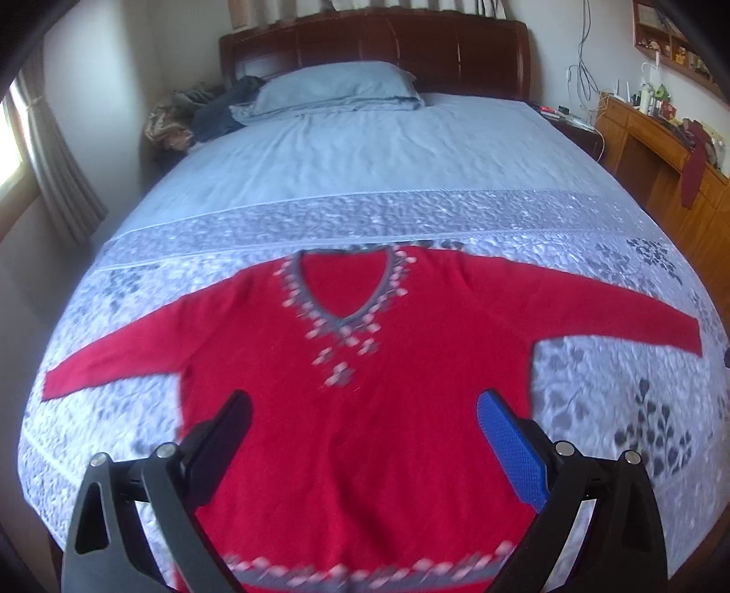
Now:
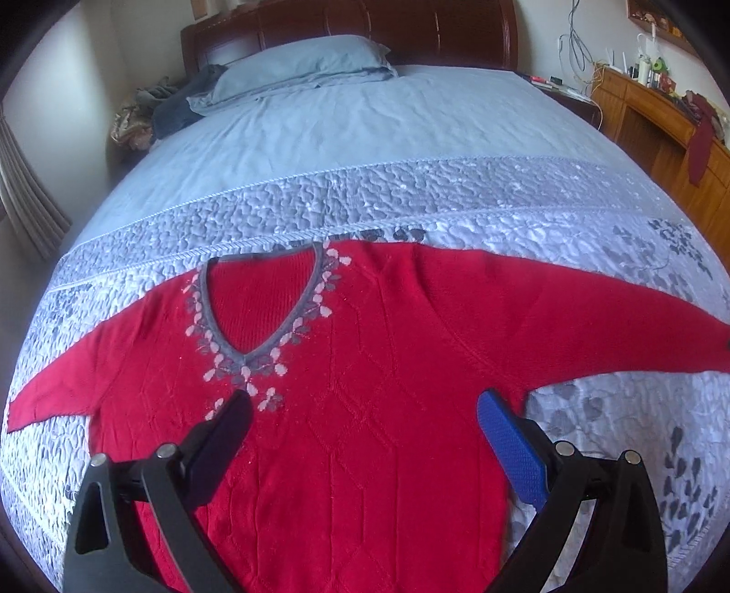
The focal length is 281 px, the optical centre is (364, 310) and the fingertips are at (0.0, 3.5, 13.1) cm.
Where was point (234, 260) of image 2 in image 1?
[322, 253]
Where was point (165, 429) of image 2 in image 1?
[272, 376]
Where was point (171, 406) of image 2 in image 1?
[277, 357]
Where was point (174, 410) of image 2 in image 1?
[281, 360]
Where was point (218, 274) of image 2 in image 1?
[309, 262]
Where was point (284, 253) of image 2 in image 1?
[362, 252]
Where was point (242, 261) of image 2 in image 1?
[329, 254]
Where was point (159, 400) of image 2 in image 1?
[263, 354]
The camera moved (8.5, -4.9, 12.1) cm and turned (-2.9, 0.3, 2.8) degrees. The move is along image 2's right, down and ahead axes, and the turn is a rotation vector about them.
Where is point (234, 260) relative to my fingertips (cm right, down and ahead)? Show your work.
Match in image 1: (322, 253)
Lens distortion: too large to triangulate
Depth ≈ 31.4 cm
Right of the camera ≈ -15.9 cm
Down from the camera ≈ -6.2 cm
Offset = (right, down, depth) - fingertips = (-15.9, -6.2, 31.4) - (0.0, 3.5, 13.1) = (-15.9, -9.7, 18.3) cm
Between the fingers? no
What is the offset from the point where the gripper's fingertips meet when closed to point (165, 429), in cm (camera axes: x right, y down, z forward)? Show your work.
Match in image 1: (272, 376)
Lens distortion: too large to triangulate
Depth ≈ 20.1 cm
Right of the camera ≈ -19.0 cm
Down from the camera ≈ 11.4 cm
Offset = (right, down, depth) - fingertips = (-19.0, 11.4, 20.1) - (0.0, 3.5, 13.1) = (-19.0, 7.9, 7.0) cm
Between the fingers? no
